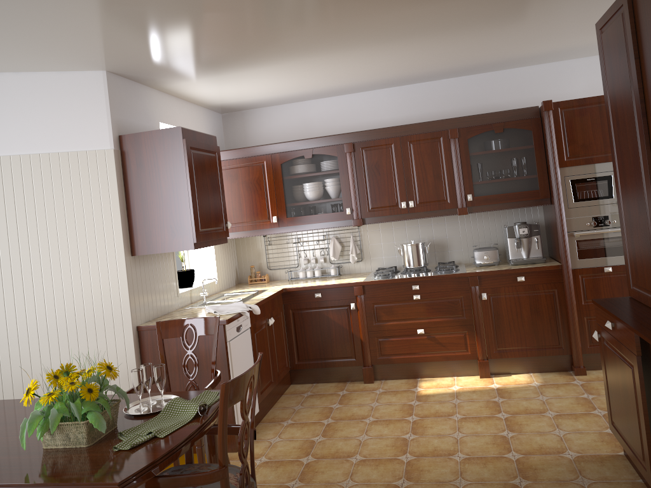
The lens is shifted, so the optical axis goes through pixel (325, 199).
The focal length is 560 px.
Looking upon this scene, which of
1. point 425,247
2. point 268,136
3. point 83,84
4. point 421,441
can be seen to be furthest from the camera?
point 268,136

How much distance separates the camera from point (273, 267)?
5286 millimetres

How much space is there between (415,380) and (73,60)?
3.33 metres

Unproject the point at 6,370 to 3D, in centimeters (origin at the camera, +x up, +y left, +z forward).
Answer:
(-99, 185, 326)

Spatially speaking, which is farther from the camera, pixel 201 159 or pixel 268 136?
pixel 268 136

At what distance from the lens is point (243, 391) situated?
67.9 inches

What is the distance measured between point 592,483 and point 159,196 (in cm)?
282

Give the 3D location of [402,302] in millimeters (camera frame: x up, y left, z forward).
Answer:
(-820, -609, 4467)

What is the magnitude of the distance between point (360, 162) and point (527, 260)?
153 centimetres

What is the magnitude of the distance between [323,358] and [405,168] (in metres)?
1.69

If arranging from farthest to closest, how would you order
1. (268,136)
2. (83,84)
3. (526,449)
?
(268,136) → (83,84) → (526,449)

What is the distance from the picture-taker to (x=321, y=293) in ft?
15.1

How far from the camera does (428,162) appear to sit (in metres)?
4.53

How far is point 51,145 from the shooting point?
135 inches

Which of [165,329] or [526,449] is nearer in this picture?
[165,329]

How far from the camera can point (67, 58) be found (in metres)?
3.24

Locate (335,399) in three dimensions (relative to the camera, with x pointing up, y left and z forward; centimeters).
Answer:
(-149, -8, 417)

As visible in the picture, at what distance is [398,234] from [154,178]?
232 centimetres

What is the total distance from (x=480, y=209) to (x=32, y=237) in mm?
3188

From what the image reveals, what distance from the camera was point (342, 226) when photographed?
4.69 m

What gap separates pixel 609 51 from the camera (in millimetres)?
2705

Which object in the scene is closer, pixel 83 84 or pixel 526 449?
pixel 526 449

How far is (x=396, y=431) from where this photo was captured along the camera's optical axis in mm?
3468
